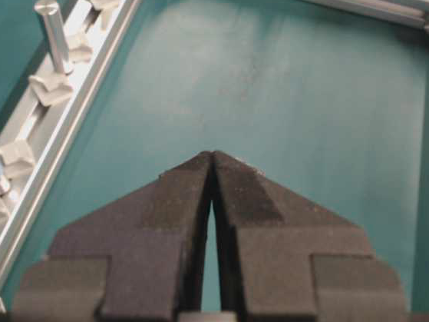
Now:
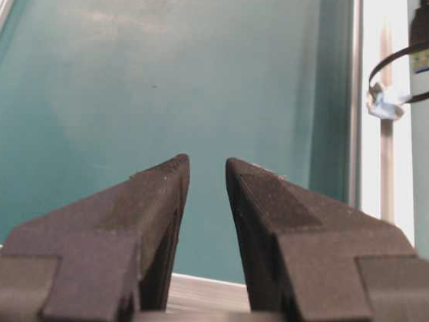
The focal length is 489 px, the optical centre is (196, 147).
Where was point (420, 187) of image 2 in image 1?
out of view
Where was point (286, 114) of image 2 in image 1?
[385, 244]
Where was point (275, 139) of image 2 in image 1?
hidden
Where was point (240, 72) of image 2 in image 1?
[335, 189]
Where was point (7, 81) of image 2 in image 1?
[86, 177]
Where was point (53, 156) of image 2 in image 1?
hidden
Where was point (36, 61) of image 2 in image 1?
[118, 157]
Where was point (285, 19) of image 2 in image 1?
[385, 132]
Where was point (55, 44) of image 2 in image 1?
[139, 139]
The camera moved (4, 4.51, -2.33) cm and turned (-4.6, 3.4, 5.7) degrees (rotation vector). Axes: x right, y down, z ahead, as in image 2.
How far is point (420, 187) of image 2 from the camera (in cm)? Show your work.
Same point in image 1: out of view, so can't triangulate
Estimated depth ~ 30.6 cm
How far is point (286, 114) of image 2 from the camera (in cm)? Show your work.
Same point in image 1: (385, 244)
Lens distortion: small
With the camera's turn undone = (385, 244) rotated by (4.6, -3.4, -5.7) degrees = (357, 185)
Shift in x = 357 - 286 = 71 px
Pixels from centre = 357 - 196 = 161 px
Depth = (focal length * move right - pixels from centre * move ahead) / shift = (489 * 4 - 161 * (-2.33)) / 71 = (1956 - (-375.13)) / 71 = 2331.13 / 71 = 32.8 cm
